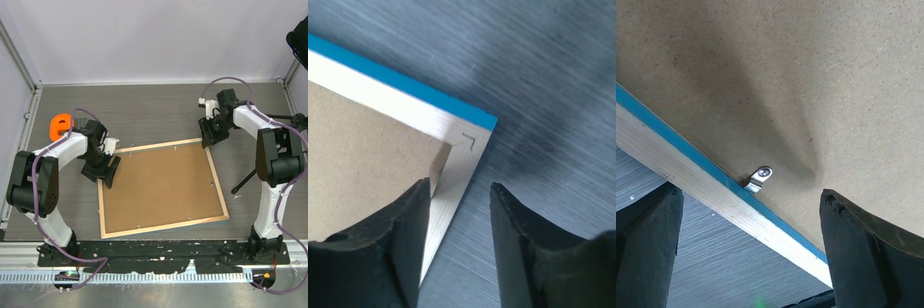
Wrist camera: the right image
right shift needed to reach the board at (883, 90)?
yes
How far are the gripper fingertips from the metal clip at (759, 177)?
1.1 cm
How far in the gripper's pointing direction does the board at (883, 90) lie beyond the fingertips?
2.4 cm
